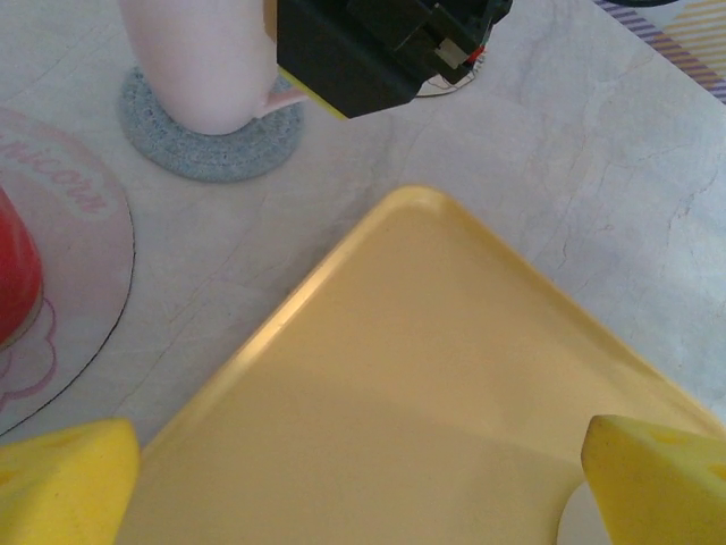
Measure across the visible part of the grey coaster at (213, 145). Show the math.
Physical size ≈ 9.9 cm
Opposite edges: (118, 113), (292, 152)
Apparent size = √((292 − 118)² + (152 − 113)²) = 178 px
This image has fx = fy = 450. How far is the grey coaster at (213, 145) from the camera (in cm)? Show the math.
Depth = focal length × physical size ÷ apparent size = 450 × 9.9 ÷ 178 = 25.0 cm
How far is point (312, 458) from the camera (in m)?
0.203
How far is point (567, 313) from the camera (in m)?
0.274
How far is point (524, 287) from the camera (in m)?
0.275
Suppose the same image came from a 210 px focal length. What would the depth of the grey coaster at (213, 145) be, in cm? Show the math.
Depth = focal length × physical size ÷ apparent size = 210 × 9.9 ÷ 178 = 11.7 cm
